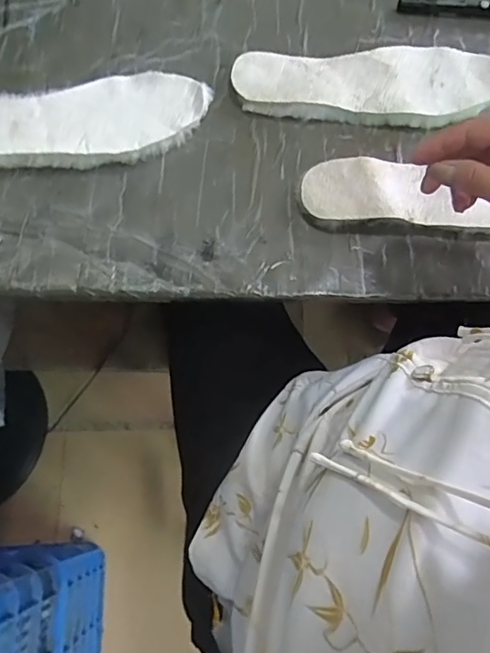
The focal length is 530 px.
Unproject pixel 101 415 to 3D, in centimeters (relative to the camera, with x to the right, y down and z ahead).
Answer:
(-31.3, 19.5, 118.3)

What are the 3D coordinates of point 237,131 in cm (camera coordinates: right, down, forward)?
(-0.7, -20.5, 54.5)

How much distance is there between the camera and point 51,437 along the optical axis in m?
1.173

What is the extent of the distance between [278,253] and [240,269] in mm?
40

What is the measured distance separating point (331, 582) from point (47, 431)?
3.522 feet

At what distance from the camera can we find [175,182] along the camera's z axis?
521mm

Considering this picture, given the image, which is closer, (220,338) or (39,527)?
(220,338)

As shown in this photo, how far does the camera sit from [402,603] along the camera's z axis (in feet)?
0.639

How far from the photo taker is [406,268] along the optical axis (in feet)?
1.610

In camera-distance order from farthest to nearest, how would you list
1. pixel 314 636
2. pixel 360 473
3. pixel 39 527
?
pixel 39 527 → pixel 360 473 → pixel 314 636

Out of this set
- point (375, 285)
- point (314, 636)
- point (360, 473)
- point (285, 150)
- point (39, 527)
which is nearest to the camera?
point (314, 636)

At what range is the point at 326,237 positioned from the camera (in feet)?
1.651

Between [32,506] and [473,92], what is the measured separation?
1.088 m

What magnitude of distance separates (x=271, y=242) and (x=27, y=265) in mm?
228

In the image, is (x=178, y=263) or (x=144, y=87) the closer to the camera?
(x=178, y=263)

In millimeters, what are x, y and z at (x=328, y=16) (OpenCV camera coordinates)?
(97, -360, 591)

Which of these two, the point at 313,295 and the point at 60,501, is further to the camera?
the point at 60,501

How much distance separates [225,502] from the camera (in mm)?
442

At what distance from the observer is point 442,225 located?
48.6 cm

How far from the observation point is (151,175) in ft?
1.713

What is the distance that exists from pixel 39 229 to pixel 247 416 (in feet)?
0.906

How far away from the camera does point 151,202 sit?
0.512 meters

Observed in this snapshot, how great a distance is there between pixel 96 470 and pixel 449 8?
1050mm
